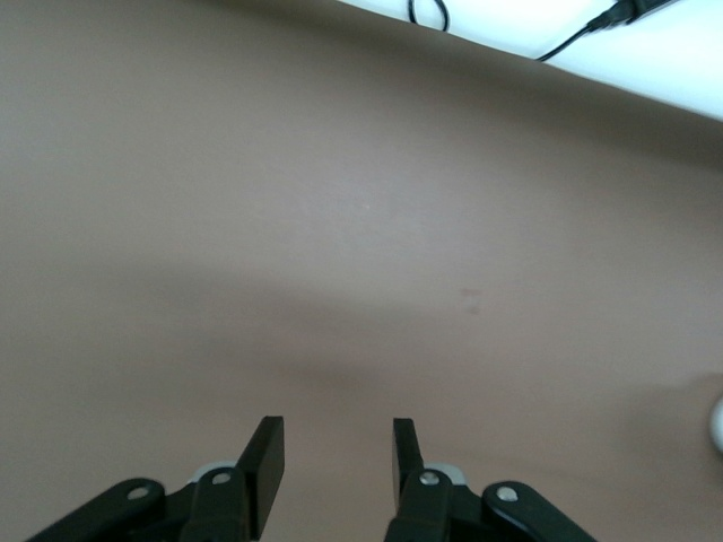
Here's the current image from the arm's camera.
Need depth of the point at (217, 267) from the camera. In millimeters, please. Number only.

483

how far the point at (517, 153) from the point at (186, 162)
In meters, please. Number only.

0.369

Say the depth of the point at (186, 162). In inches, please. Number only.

18.6

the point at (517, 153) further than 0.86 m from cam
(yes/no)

No.

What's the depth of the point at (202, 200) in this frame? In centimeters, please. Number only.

47.7

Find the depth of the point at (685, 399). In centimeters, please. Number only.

53.1

